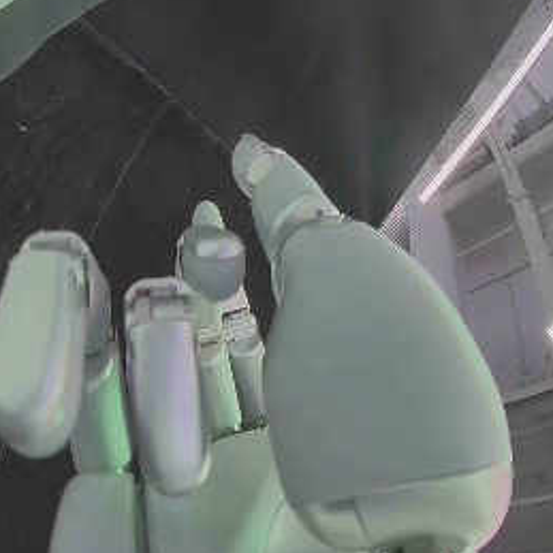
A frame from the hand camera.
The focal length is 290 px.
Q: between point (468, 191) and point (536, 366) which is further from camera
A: point (468, 191)
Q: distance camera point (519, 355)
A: 1.75 meters
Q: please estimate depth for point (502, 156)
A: 1.91 meters
